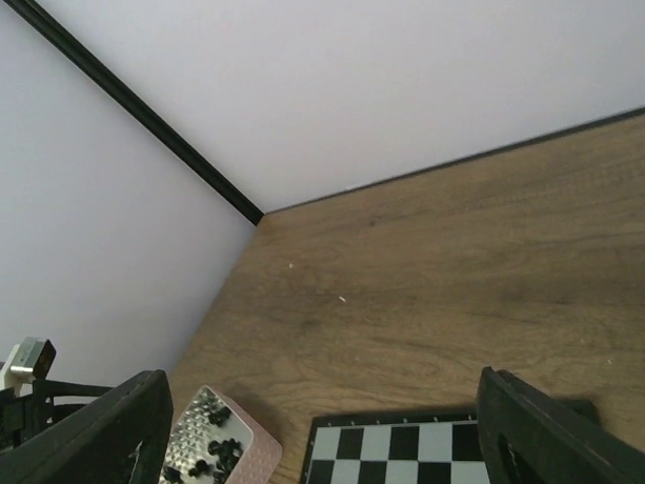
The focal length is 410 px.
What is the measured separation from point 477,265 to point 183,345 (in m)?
0.661

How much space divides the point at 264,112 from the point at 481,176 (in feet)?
1.306

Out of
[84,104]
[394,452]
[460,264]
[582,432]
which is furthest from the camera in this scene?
[84,104]

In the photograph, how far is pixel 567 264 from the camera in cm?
40.6

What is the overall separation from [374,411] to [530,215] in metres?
0.285

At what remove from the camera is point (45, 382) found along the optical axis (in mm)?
406

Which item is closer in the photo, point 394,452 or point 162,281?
point 394,452

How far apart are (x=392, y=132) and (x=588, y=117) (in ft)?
0.885

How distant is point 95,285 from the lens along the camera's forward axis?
779 millimetres

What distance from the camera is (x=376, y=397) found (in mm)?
452

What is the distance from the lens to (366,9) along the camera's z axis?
1.732 feet

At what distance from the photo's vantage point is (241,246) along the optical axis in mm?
1021

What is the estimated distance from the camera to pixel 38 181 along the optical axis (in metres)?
0.733

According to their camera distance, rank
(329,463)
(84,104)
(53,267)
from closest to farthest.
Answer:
(329,463), (53,267), (84,104)

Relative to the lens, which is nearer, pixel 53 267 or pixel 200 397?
pixel 200 397

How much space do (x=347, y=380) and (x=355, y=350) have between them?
39 millimetres

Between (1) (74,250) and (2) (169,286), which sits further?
(2) (169,286)

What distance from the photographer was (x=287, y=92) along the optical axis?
0.688 metres

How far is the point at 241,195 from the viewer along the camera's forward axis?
3.296ft

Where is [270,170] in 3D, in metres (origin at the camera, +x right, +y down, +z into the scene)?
(-0.111, -0.153, 0.885)

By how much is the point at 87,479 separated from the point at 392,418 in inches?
15.01

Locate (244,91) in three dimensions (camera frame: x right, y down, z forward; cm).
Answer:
(-13.8, -26.7, 72.4)

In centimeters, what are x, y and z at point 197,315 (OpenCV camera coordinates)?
(-28.2, 16.5, 91.7)
